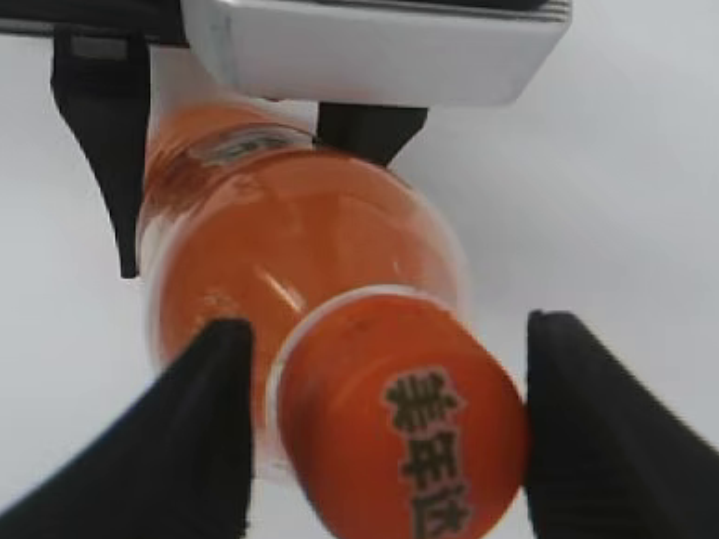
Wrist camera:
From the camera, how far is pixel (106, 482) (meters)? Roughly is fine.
0.08 meters
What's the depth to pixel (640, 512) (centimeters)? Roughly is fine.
8 centimeters
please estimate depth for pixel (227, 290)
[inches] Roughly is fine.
6 inches
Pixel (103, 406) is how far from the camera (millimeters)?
347 millimeters
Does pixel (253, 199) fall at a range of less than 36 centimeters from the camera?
Yep
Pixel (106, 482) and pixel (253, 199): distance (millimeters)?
81 millimeters
